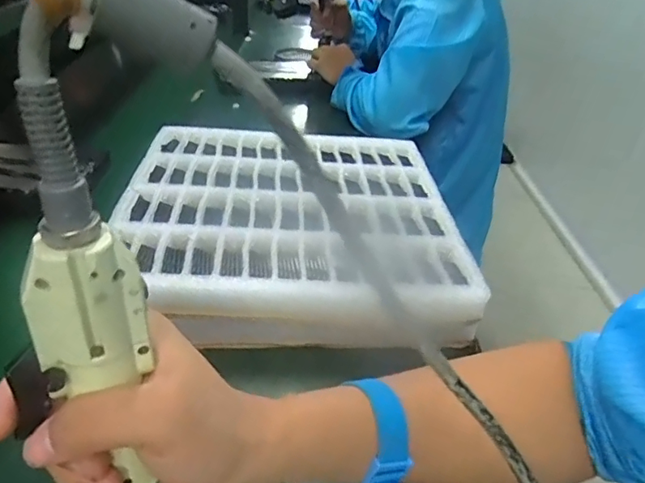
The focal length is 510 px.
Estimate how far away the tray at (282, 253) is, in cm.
56.2
